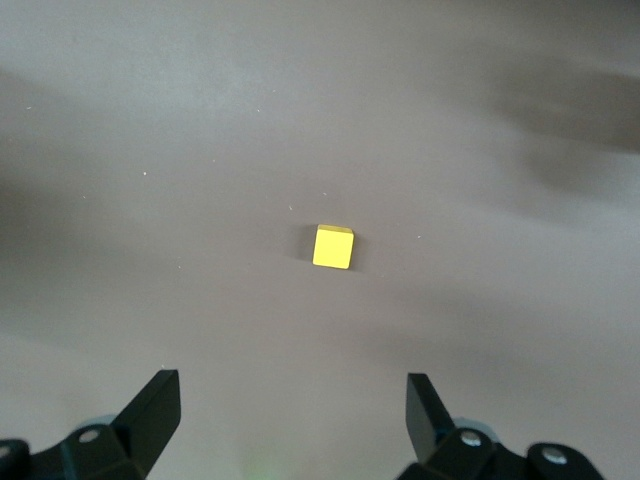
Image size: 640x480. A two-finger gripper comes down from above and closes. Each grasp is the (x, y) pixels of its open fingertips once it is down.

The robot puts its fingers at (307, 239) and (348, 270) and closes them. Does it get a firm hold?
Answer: Yes

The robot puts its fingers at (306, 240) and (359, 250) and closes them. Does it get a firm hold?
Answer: Yes

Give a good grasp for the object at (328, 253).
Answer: [[309, 241], [357, 248]]

